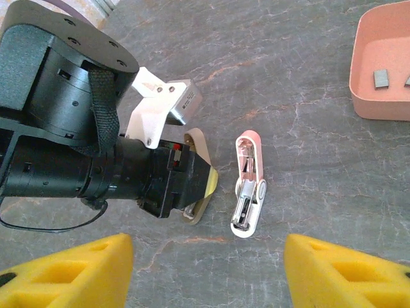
Q: With respect to the gripper, is the staples located at (384, 78) located on the left or on the right? Format: JSON
A: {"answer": "right"}
Q: Along the viewing direction, how far away is the staples located at (384, 78)? Measure in centimetres. Round it. Format: JSON
A: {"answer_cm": 28}
